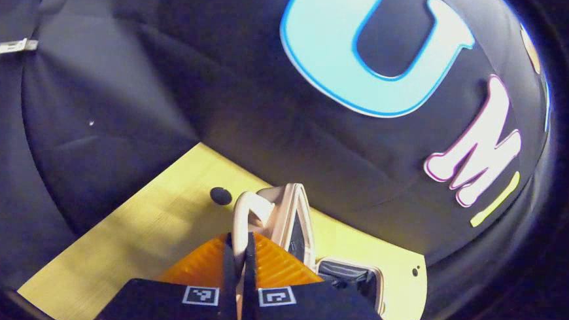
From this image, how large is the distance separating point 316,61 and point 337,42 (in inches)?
1.80

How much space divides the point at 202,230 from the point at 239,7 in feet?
1.492

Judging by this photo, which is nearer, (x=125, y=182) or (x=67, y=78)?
(x=67, y=78)

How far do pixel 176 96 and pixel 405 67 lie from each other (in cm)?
44.9

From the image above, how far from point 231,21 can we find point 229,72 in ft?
0.342

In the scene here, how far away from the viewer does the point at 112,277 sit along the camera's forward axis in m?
0.191

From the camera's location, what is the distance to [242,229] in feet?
0.416

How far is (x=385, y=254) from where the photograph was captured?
63.4 cm

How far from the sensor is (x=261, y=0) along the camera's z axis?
218mm

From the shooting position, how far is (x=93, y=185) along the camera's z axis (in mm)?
371

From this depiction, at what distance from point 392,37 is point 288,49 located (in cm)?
16.1

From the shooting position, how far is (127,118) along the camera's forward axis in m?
0.387

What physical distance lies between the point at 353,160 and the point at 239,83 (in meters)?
0.280

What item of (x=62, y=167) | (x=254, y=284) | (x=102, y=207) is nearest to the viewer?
(x=254, y=284)

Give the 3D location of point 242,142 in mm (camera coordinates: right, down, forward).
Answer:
(-94, -44, 458)

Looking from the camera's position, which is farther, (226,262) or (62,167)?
(62,167)

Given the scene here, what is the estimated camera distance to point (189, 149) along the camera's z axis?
1.746ft

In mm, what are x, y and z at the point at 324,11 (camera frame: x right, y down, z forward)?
(69, -223, 215)

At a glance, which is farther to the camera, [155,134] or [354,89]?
[155,134]

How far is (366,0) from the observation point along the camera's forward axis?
0.187 m

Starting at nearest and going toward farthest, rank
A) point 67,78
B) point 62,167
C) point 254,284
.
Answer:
point 254,284
point 67,78
point 62,167

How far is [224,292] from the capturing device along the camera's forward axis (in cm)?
7.0

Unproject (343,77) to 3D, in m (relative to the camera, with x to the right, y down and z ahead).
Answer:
(0.095, -0.138, 0.289)
